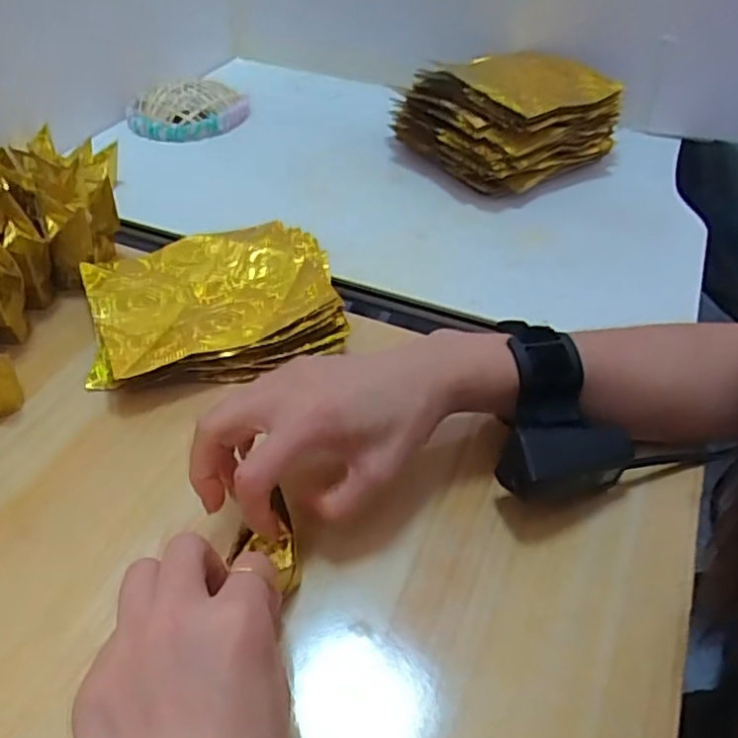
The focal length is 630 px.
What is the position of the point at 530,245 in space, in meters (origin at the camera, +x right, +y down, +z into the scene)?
(0.133, -0.101, 0.518)

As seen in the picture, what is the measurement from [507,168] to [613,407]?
0.852 ft

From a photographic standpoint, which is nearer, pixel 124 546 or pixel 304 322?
pixel 124 546

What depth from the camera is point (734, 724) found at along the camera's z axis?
0.37 meters

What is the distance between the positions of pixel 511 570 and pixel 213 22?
21.84 inches

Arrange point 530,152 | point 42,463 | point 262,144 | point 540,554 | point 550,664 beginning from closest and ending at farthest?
point 550,664 < point 540,554 < point 42,463 < point 530,152 < point 262,144

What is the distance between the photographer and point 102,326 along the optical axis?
1.336 ft

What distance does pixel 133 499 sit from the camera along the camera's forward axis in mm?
353

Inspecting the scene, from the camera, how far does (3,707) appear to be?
0.27 meters

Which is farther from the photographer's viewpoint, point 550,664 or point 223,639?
point 550,664

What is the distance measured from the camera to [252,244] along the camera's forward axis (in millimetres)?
470

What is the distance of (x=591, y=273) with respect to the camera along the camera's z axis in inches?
20.72

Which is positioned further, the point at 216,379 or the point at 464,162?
the point at 464,162

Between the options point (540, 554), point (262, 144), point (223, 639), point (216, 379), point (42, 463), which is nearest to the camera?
point (223, 639)

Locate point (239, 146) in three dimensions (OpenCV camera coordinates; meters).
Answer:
(-0.136, -0.234, 0.663)

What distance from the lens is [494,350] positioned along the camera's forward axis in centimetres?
34.0

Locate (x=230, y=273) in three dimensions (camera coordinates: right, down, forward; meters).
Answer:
(-0.101, -0.070, 0.458)

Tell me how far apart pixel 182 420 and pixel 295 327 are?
9.3cm

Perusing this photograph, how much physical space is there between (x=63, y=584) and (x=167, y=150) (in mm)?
475

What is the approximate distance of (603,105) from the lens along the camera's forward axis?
1.945 ft

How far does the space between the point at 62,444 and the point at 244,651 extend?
217 millimetres

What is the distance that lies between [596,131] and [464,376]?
381 millimetres

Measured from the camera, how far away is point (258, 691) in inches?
8.37
